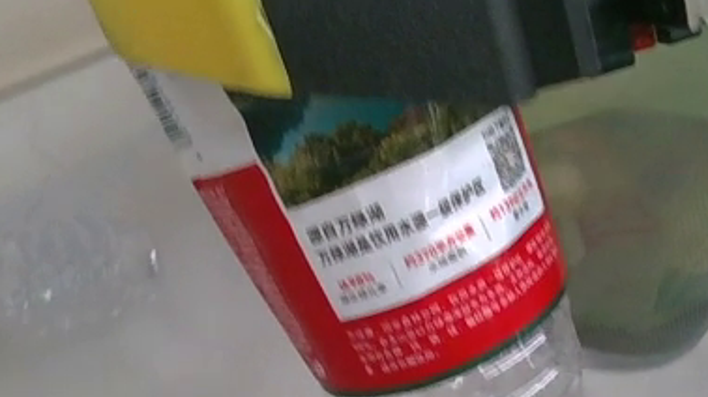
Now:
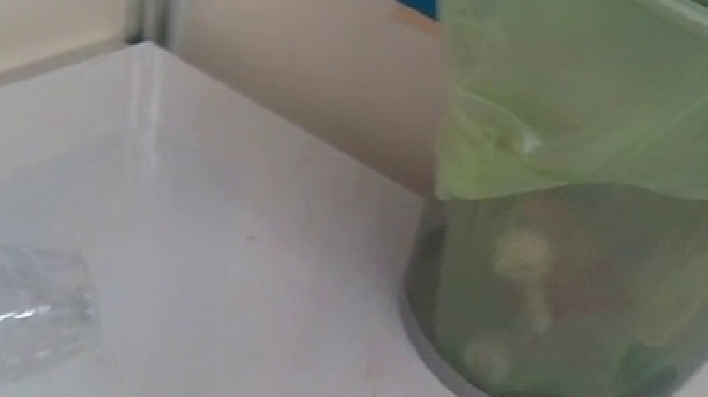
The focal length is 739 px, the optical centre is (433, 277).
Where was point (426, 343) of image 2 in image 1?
hidden
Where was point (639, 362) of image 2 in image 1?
[677, 286]
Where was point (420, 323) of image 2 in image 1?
hidden
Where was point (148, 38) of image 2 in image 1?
hidden
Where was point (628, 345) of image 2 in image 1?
[664, 270]
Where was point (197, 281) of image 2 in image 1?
hidden
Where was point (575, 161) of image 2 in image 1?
[595, 90]
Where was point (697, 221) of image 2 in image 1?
out of view
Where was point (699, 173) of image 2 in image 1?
out of view
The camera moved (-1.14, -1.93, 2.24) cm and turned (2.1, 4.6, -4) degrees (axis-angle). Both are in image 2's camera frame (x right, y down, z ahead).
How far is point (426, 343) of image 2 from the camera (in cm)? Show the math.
Match in image 1: hidden, so can't triangulate
Depth by eye ≈ 49.0 cm
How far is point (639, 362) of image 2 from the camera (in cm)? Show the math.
Match in image 1: (677, 286)
Lens distortion: small
With the camera's turn undone = (677, 286) rotated by (-2.1, -4.6, 4) degrees = (611, 327)
Disparity in y = 327 − 362 = -35 px
Pixels from centre = 327 − 277 = 50 px
Depth = (focal length × move down − pixels from centre × move ahead) / disparity = (739 × (-1.93) − 50 × 2.24) / (-35) = (-1426.27 − 112) / (-35) = -1538.27 / (-35) = 44.0 cm
